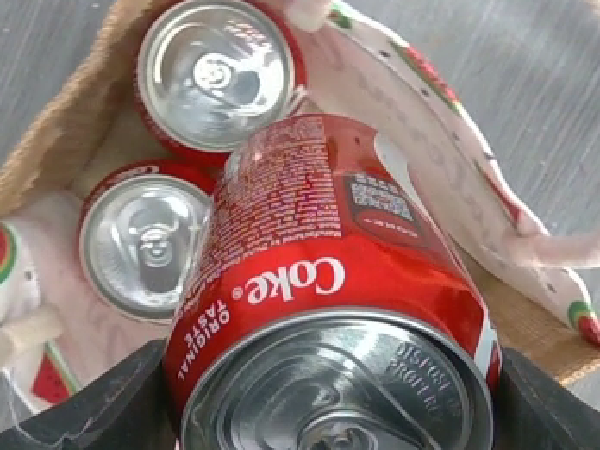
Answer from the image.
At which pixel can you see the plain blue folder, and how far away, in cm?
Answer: No plain blue folder in view
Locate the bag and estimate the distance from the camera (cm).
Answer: (45, 149), 23.5 cm
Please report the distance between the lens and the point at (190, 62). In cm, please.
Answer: 24.4
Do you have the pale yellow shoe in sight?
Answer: No
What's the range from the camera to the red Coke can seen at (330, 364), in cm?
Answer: 11.1
